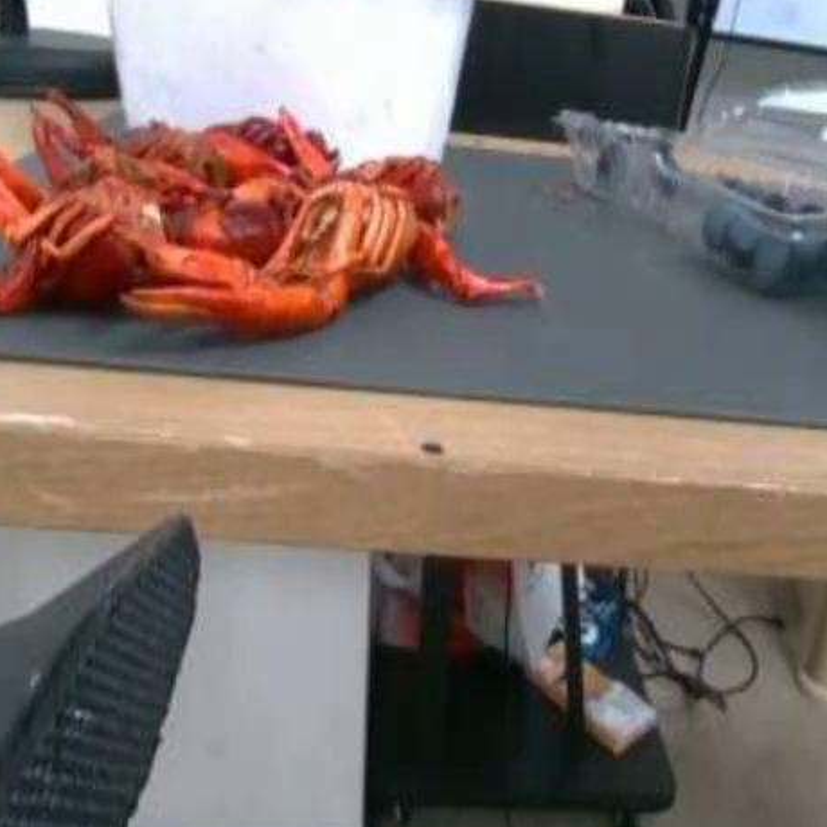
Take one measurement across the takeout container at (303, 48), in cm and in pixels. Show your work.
Physical span ≈ 18.7 cm
Opposite edges: (112, 28), (459, 65)
Span in the image = √((459 - 112)² + (65 - 28)²) = 349 px
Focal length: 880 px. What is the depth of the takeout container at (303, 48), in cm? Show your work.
Distance = focal length × physical span / span in the image = 880 × 18.7 / 349 = 47.2 cm
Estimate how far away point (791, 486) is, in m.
0.238
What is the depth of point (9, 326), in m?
0.267
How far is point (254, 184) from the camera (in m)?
0.377
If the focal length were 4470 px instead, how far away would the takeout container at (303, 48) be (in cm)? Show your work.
Distance = focal length × physical span / span in the image = 4470 × 18.7 / 349 = 239.5 cm
